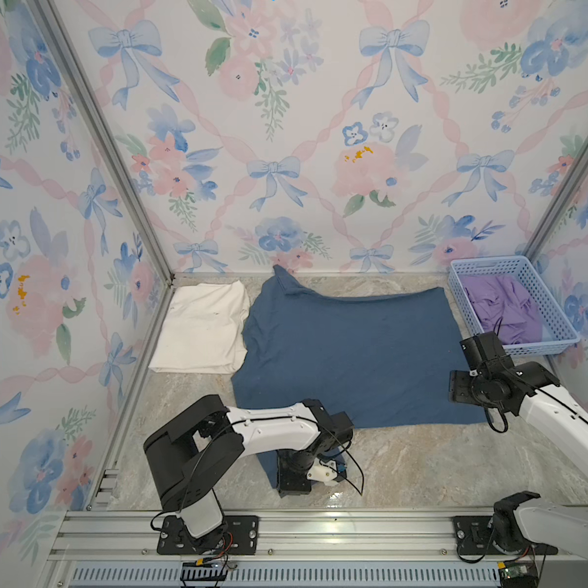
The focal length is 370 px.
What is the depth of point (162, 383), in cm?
98.2
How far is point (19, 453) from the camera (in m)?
0.660
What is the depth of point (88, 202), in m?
0.862
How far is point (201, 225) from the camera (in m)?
1.112
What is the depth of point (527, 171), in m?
0.977
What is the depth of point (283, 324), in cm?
111.2
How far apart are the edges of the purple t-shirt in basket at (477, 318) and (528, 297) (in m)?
0.207
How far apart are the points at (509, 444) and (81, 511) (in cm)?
101.3
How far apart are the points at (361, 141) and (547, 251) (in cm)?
67.1
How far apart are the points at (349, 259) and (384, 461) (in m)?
0.647
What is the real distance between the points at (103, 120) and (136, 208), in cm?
23.4
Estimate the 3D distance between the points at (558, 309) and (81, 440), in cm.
127.4
